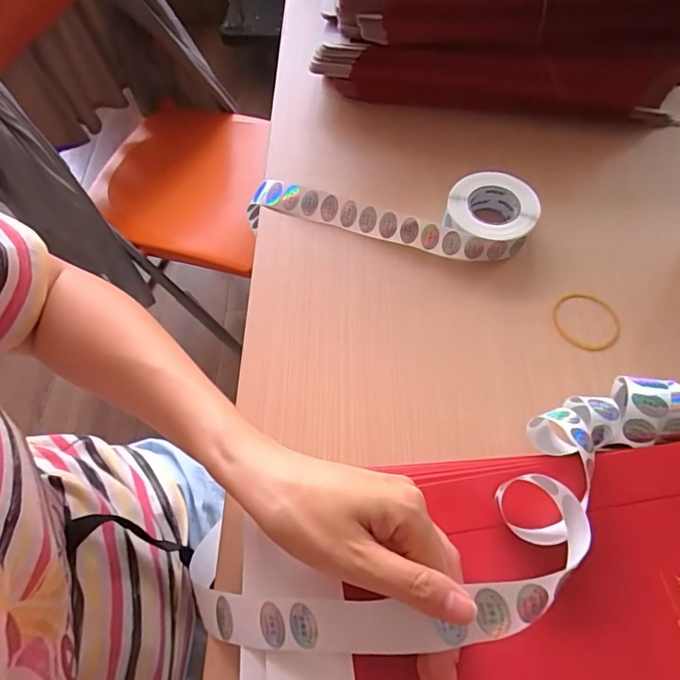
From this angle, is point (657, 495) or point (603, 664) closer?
point (603, 664)

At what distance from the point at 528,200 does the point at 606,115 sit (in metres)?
0.156

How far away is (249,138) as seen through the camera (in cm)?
89.2

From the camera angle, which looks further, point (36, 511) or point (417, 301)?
point (417, 301)

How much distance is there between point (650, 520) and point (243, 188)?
0.796 metres

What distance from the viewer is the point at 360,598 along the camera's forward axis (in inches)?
8.81

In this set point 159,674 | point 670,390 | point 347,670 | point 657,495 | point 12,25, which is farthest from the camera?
point 12,25

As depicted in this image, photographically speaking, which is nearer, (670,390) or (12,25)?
(670,390)

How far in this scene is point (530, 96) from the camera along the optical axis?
46.3 cm

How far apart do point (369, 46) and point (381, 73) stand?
0.028 meters

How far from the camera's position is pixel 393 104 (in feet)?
1.626

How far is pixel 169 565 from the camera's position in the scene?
16.21 inches

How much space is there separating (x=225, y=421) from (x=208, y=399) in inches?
0.73

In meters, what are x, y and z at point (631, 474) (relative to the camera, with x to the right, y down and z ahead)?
(0.172, 0.079, 0.277)

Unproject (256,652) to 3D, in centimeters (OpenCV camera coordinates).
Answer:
(-4.5, 16.8, 25.3)

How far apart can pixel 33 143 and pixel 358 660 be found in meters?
0.739

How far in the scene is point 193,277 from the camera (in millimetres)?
1255

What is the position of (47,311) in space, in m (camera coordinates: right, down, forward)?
(-0.195, -0.019, 0.315)

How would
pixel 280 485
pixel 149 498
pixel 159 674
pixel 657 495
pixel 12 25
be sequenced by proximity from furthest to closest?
pixel 12 25
pixel 149 498
pixel 159 674
pixel 657 495
pixel 280 485

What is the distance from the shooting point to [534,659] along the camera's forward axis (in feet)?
0.779

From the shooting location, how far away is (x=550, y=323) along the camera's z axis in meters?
0.379

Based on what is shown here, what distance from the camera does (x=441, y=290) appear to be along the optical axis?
407mm

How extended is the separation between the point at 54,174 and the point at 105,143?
967mm
